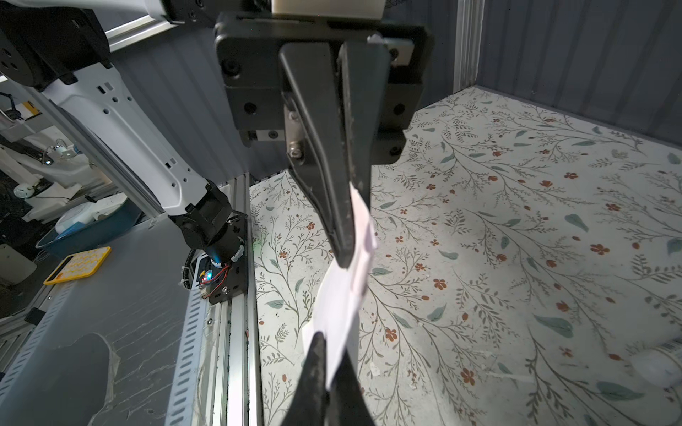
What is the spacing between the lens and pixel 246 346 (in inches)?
14.14

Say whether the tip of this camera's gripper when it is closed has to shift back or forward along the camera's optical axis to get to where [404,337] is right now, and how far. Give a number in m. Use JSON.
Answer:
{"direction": "forward", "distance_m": 0.208}

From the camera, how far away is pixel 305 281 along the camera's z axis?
40.5 cm

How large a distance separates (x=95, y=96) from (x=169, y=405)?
383 mm

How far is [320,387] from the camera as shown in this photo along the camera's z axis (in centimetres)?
6.6

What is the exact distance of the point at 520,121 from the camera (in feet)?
1.736

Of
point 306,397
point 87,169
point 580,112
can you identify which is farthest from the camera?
point 87,169

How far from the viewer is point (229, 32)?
0.093 m

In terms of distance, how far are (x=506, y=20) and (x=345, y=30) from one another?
739 mm

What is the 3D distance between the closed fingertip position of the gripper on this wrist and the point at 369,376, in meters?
0.240

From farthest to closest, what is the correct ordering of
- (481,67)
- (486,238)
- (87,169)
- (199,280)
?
(87,169), (481,67), (199,280), (486,238)

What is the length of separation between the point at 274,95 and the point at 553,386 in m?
0.350

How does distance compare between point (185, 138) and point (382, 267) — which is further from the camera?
point (185, 138)

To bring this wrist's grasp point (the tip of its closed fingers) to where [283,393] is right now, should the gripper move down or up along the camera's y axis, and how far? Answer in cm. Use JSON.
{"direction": "down", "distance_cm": 16.6}

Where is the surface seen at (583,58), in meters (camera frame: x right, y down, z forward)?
(0.510, -0.279, 0.478)

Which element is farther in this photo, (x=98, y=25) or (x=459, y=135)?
(x=459, y=135)

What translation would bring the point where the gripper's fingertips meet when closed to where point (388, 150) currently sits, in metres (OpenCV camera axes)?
(0.038, -0.083, 0.053)

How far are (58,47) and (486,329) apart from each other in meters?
0.564

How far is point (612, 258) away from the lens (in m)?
0.297

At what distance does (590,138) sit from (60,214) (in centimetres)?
156.8

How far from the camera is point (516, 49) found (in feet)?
1.946

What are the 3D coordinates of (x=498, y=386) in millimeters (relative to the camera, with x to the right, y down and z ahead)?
(176, 173, 247)

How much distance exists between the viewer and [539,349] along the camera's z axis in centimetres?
25.7

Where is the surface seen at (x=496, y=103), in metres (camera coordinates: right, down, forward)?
(0.424, -0.247, 0.605)

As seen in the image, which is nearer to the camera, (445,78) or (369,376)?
(369,376)

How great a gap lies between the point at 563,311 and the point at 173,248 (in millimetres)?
705

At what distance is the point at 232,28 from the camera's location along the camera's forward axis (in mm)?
95
